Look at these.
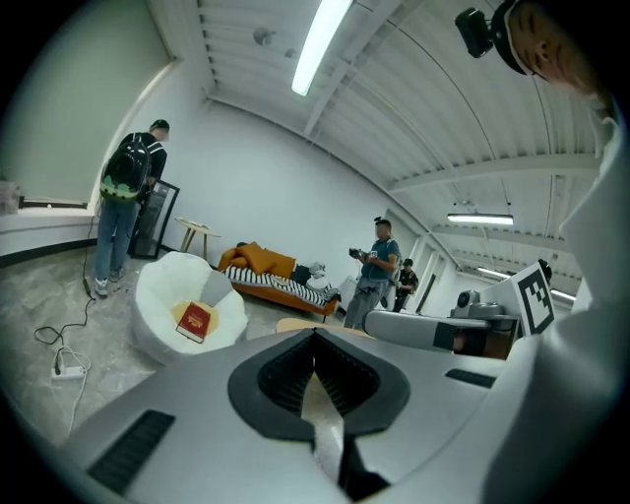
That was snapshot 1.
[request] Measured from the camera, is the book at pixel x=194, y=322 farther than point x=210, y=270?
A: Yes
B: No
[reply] B: No
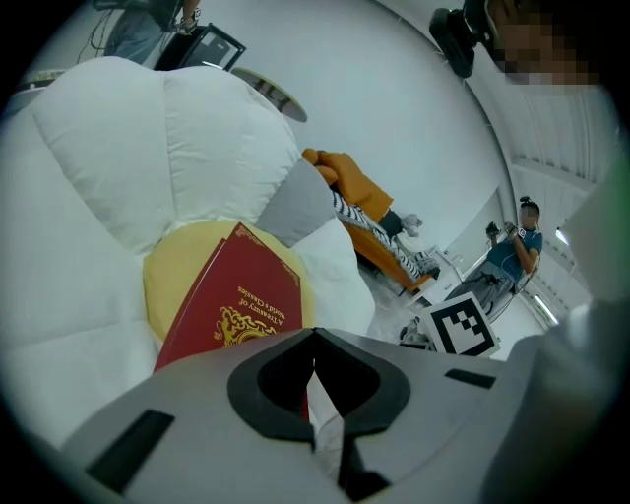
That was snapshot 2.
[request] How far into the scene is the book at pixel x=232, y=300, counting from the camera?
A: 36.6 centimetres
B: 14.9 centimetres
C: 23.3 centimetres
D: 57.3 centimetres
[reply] B: 14.9 centimetres
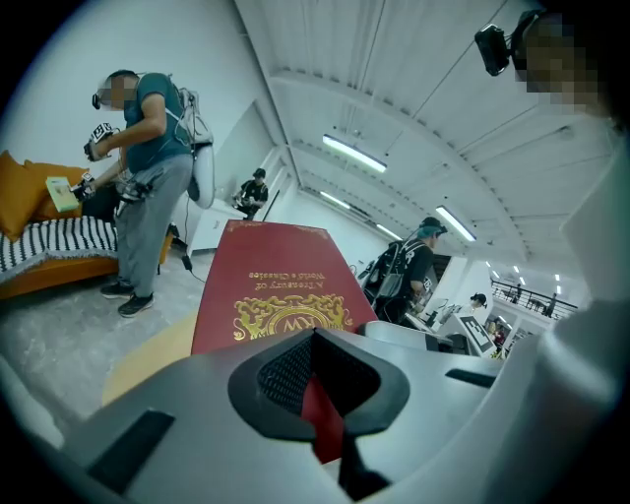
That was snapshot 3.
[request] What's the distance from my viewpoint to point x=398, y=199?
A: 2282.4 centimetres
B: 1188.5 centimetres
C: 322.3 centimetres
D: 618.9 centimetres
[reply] C: 322.3 centimetres
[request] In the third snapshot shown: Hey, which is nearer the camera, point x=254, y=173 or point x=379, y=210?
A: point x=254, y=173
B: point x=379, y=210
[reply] A: point x=254, y=173
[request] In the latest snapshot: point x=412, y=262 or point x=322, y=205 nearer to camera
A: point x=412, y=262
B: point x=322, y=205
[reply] A: point x=412, y=262
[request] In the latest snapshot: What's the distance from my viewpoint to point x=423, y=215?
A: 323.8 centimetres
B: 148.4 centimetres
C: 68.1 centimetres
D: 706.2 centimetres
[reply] A: 323.8 centimetres
